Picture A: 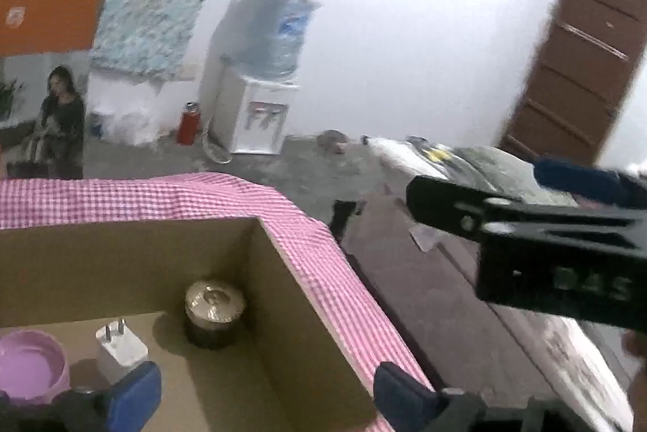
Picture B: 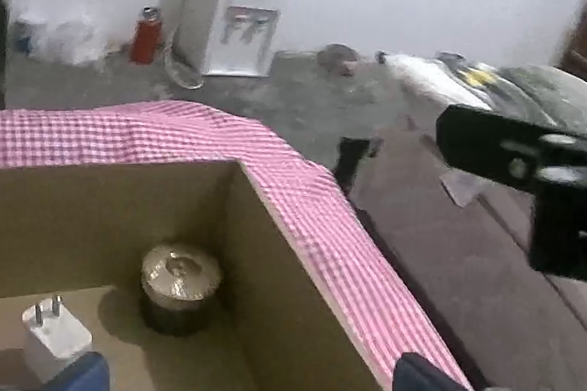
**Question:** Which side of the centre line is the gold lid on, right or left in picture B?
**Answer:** left

